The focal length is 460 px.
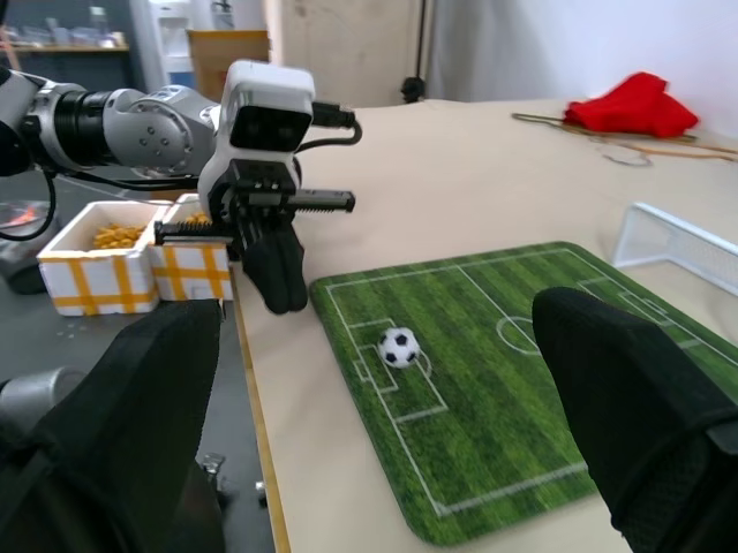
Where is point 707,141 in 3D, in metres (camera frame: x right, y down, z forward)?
(0.535, -0.208, 0.701)

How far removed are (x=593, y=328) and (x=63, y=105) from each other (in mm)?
386

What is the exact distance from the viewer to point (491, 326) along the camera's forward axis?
0.927ft

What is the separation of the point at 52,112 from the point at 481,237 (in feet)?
1.131

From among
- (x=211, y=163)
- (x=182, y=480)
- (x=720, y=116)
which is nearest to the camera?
(x=182, y=480)

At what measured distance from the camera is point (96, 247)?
1.613 metres

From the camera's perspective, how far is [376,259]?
35.1cm

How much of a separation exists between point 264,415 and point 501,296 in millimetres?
177

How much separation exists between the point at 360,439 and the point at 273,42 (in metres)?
1.265

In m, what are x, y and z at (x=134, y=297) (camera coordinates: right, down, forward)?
(-0.756, 0.077, 1.489)

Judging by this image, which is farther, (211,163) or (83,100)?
(83,100)

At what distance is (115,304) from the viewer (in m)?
1.506

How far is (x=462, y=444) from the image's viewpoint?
20.6 centimetres

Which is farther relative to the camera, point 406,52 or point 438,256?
point 406,52

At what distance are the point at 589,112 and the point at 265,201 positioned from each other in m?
0.636

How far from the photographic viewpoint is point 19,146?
0.333m

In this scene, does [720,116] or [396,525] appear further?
[720,116]

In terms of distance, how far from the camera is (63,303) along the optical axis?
1517 mm

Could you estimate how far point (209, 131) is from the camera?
0.328 meters

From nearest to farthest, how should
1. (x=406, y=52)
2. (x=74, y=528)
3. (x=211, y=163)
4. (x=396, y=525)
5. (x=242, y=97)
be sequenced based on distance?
1. (x=74, y=528)
2. (x=396, y=525)
3. (x=242, y=97)
4. (x=211, y=163)
5. (x=406, y=52)

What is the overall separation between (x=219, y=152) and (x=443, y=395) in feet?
0.632

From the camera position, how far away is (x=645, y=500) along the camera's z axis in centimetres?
6.8

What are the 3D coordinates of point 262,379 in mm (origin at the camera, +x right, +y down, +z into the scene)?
(-54, 56, 241)
